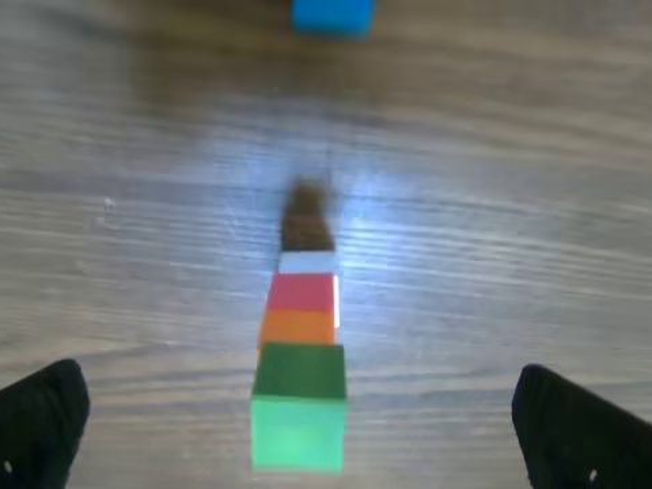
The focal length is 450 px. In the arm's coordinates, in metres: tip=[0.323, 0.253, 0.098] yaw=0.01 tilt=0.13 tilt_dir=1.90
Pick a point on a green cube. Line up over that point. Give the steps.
Green cube: at (298, 393)
Going straight down, the gripper lands at: (312, 223)
Offset right in the image ≈ -0.001 m
Offset up in the image ≈ -0.020 m
Image right, in the arm's axes = (cos(yaw), sin(yaw)) = (cos(0.01), sin(0.01)) = (1.000, 0.010)
Image up, in the arm's axes = (-sin(yaw), cos(yaw)) = (-0.010, 1.000)
Move = offset right * image right + offset up * image up = -0.001 * (1.000, 0.010) + (-0.020) * (-0.010, 1.000) = (-0.001, -0.020) m
New position = tip + move = (0.323, 0.253) + (-0.001, -0.020) = (0.322, 0.233) m
Distance to move = sqrt((-0.001)^2 + (-0.020)^2) = 0.02002 m
Already lined up (within 0.02 m)? 0.02002 >= 0.02, so no
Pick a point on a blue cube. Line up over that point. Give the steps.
Blue cube: at (332, 21)
Going straight down, the gripper lands at: (312, 223)
Offset right in the image ≈ 0.005 m
Offset up in the image ≈ 0.082 m
Image right, in the arm's axes = (cos(yaw), sin(yaw)) = (cos(0.01), sin(0.01)) = (1.000, 0.010)
Image up, in the arm's axes = (-sin(yaw), cos(yaw)) = (-0.010, 1.000)
Move = offset right * image right + offset up * image up = 0.005 * (1.000, 0.010) + 0.082 * (-0.010, 1.000) = (0.004, 0.082) m
New position = tip + move = (0.323, 0.253) + (0.004, 0.082) = (0.327, 0.335) m
Distance to move = sqrt(0.004^2 + 0.082^2) = 0.082 m
Already lined up (within 0.02 m)? 0.082 >= 0.02, so no
